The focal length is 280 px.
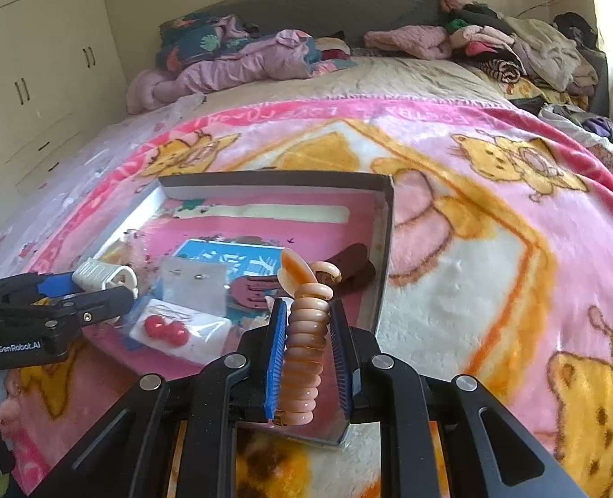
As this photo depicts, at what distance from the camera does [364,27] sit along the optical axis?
52.38 inches

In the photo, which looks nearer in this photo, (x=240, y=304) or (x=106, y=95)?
(x=240, y=304)

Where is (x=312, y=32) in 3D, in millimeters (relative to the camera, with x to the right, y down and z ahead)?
(36, -1427, 1433)

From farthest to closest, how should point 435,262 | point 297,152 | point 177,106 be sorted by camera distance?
point 177,106
point 297,152
point 435,262

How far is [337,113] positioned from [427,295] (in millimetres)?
443

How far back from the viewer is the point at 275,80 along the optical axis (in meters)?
1.019

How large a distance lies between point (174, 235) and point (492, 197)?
0.364 meters

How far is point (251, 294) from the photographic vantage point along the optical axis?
19.6 cm

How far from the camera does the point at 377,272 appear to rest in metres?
0.207

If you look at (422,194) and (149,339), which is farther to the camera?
(422,194)

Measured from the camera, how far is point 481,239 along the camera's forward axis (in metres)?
0.218

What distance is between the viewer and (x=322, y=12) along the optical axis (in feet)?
4.340

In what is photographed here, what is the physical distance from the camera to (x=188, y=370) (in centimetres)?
17.5

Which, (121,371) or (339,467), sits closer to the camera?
(339,467)

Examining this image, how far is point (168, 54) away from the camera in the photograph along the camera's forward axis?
3.378ft

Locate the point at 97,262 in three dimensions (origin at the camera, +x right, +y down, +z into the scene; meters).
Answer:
(-0.164, 0.012, 0.173)

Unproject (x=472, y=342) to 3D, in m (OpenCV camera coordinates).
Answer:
(0.110, 0.063, 0.154)

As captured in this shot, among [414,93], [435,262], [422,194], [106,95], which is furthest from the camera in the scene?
[106,95]

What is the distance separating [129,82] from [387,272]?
3124 mm

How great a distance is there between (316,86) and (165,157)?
580 millimetres

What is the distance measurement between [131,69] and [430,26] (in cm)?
263.5

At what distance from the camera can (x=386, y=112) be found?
48.3 centimetres

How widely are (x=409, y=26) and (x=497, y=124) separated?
1.219 m
